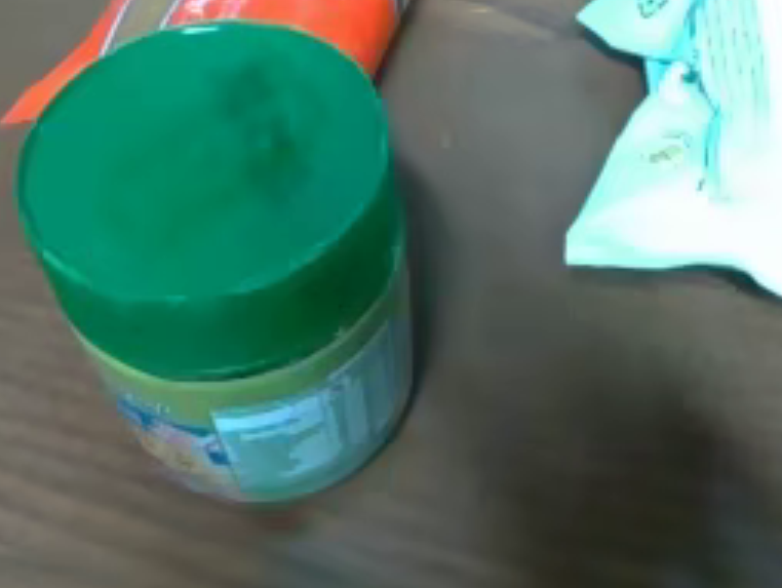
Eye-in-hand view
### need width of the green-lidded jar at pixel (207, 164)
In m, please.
0.061 m

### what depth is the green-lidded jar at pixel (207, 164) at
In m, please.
0.171 m

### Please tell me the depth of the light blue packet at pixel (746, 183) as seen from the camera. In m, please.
0.222 m

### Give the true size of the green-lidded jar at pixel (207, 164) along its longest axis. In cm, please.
9.7 cm

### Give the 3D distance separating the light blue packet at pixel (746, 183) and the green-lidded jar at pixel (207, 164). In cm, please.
12.2 cm

